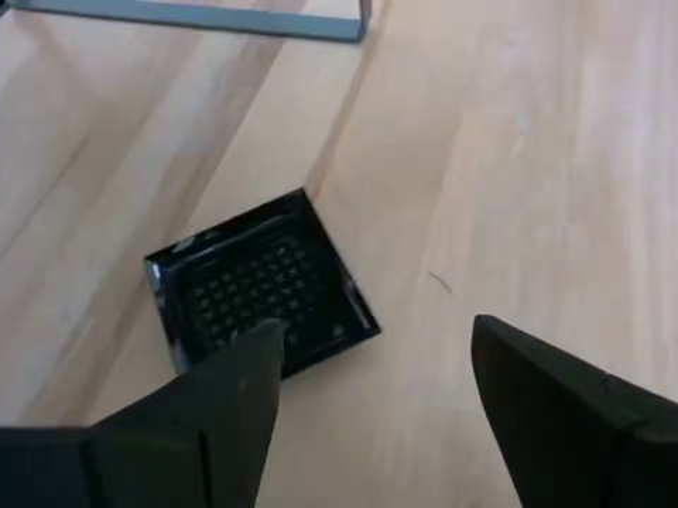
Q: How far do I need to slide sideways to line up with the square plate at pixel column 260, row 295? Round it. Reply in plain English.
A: My estimate is 3 centimeters to the left.
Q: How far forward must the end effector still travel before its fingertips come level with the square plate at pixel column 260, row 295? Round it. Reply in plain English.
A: Close to 5 centimeters.
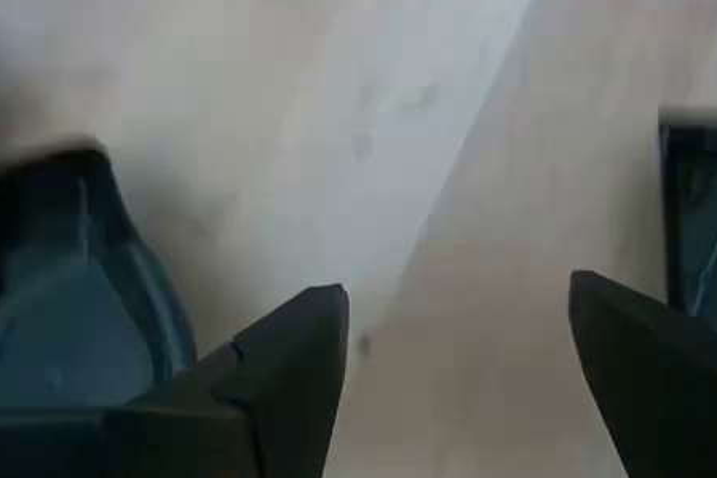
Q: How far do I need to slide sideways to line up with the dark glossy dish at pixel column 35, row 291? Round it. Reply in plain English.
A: My estimate is 8 centimeters to the left.
